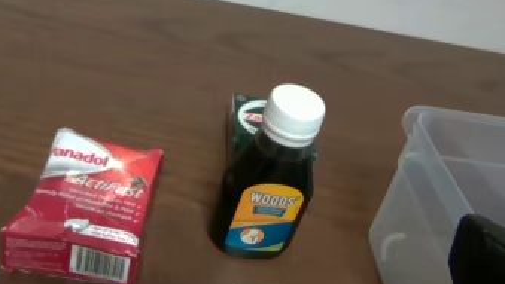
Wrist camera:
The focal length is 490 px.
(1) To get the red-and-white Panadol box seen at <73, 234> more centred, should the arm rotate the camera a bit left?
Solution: yes
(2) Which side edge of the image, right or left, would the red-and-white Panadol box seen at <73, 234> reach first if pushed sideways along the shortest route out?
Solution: left
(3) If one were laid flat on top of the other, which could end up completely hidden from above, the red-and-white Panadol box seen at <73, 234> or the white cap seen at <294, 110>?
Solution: the white cap
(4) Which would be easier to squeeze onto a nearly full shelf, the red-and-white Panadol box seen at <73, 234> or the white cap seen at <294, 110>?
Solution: the white cap
